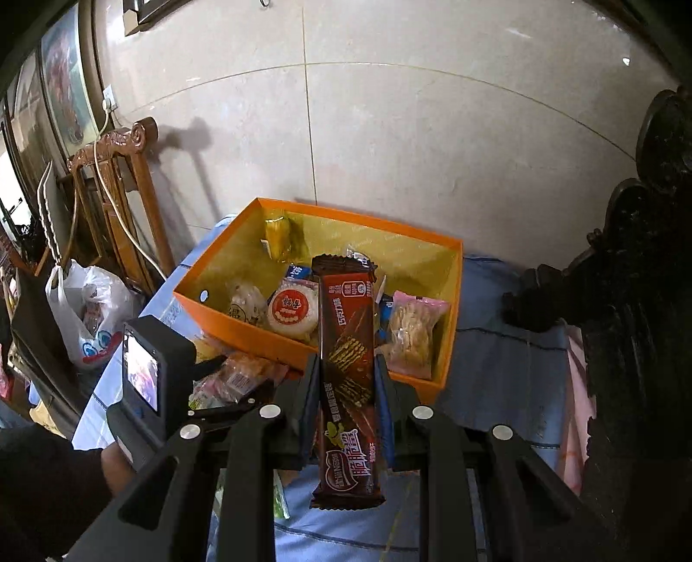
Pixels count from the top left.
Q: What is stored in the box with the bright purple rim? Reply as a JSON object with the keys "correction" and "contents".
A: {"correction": "The box's rim is orange, not purple.", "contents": "several packaged snacks"}
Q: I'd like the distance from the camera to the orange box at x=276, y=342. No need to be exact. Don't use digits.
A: Twenty-six centimetres
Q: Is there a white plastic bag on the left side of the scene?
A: Yes, there is.
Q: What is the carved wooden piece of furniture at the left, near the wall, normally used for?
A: It is a chair, normally used for sitting on.
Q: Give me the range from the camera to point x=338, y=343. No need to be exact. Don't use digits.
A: Twelve centimetres
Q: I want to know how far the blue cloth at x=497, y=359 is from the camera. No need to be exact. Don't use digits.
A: Thirty-five centimetres
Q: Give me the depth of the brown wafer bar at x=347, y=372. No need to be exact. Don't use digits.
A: Eleven centimetres
